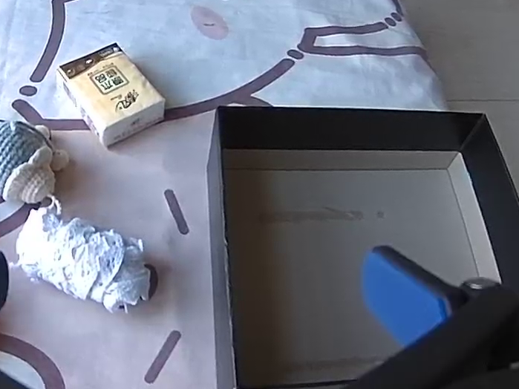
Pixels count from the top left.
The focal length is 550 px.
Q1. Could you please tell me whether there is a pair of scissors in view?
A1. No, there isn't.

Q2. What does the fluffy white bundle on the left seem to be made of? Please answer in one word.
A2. Yarn

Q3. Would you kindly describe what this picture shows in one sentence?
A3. An open, empty black box sits on a pale patterned cloth beside a small yellowish packet, a white fluffy bundle and a crocheted toy, with part of a dark gripper with a blue pad at the lower right.

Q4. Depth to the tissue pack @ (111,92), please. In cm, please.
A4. 41.2

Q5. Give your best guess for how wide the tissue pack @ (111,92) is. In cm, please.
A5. 5.8

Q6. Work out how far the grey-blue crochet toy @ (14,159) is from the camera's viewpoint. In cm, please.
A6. 34.7

